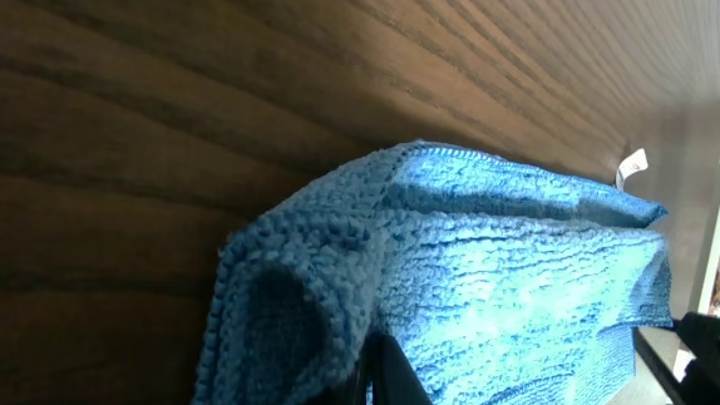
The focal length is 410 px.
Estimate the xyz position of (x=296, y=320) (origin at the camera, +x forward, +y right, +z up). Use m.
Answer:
(0.076, -0.012, -0.022)

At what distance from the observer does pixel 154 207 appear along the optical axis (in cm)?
6.4

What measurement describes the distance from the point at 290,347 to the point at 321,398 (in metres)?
0.015

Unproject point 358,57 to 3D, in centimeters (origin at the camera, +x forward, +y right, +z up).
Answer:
(8.8, 0.0, 3.1)

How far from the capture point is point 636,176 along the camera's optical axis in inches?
11.06

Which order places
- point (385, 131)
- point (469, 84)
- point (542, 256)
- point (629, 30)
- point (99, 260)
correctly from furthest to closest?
1. point (629, 30)
2. point (542, 256)
3. point (469, 84)
4. point (385, 131)
5. point (99, 260)

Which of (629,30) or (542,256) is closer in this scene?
(542,256)

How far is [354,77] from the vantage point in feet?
0.290

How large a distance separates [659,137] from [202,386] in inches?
14.44

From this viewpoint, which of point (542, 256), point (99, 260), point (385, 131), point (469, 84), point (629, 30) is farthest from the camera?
point (629, 30)

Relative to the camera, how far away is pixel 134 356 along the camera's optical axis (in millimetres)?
65

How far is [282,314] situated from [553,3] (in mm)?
148

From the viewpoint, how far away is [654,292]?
0.249 m

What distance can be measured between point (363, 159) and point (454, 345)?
0.066 meters

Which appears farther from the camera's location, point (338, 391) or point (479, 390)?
point (479, 390)

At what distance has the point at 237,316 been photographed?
0.070 meters

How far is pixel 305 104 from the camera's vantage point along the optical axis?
0.081 metres

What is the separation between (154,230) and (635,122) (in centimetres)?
28.8

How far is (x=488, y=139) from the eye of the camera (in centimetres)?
13.2

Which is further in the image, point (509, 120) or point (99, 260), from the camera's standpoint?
point (509, 120)

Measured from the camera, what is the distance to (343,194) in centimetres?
7.9

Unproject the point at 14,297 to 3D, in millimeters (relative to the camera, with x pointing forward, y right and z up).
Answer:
(53, -45, -13)

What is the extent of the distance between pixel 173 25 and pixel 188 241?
0.111 ft
